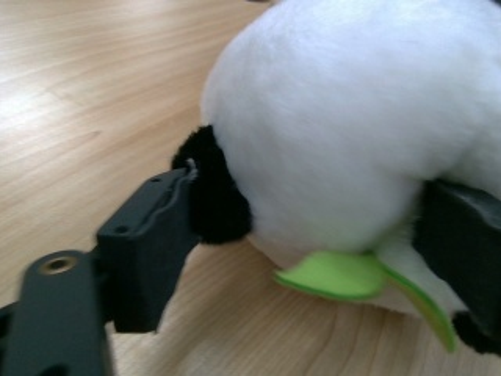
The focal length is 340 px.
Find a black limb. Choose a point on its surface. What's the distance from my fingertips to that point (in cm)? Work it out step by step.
Where the fingertips would meet: at (298, 210), depth ≈ 11.4 cm
Black limb: at (212, 195), depth ≈ 9.6 cm
Ahead = object depth - fingertip depth = 9.6 - 11.4 = -1.8 cm
Right of the fingertips ≈ -2.6 cm
Down from the fingertips ≈ -0.6 cm
Total distance = √(ahead² + right² + down²) = √((-1.8)² + (-2.6)² + (-0.6)²) = 3.2 cm
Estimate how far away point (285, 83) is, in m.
0.093
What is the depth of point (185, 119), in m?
0.206
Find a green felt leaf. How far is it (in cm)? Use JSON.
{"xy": [337, 274], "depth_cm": 9.2}
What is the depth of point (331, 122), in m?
0.092
